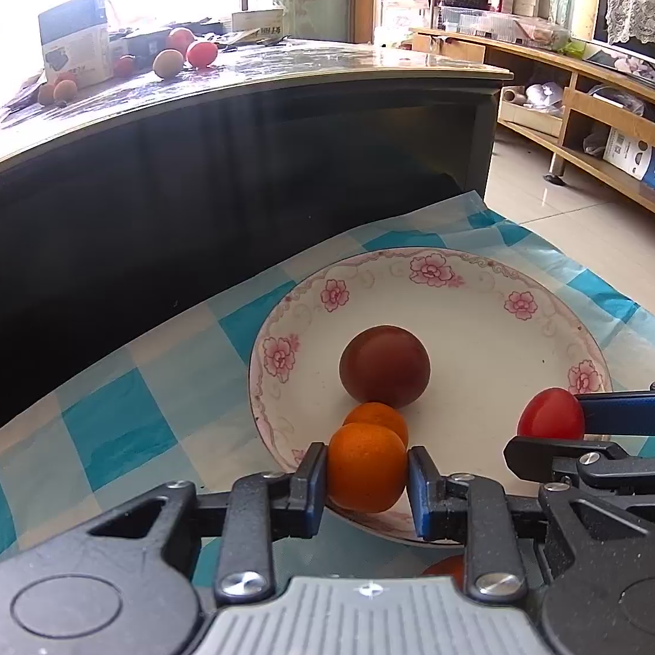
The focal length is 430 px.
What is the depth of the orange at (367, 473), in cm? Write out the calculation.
Real size ≈ 3.0 cm
Edge pixels: (367, 423), (367, 512)
Size in pixels = 512 − 423 = 89 px
Distance from the camera = focal length × real size / size in pixels = 430 × 3.0 / 89 = 14.5 cm
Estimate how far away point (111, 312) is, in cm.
23.7
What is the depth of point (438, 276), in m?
0.27
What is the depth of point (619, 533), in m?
0.07
